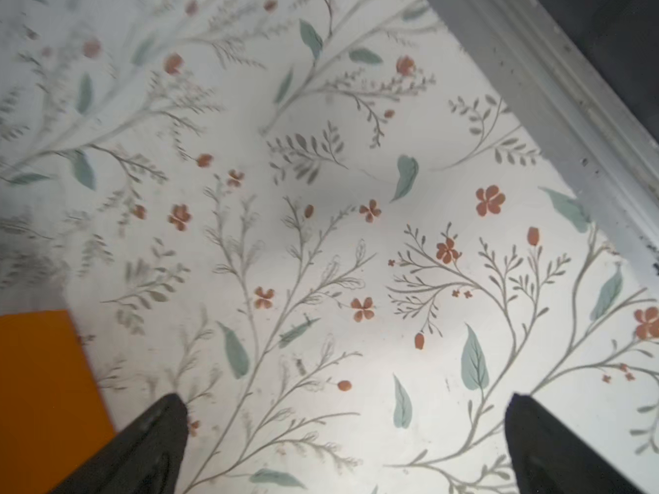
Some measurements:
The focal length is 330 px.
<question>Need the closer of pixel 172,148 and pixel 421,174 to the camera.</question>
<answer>Pixel 421,174</answer>
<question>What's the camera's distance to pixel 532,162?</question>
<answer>0.179 m</answer>
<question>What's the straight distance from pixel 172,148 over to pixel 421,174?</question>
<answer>0.172 m</answer>
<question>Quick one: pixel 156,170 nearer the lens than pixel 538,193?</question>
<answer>No</answer>
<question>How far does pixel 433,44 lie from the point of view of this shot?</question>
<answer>0.197 m</answer>
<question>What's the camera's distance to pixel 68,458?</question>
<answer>0.201 m</answer>
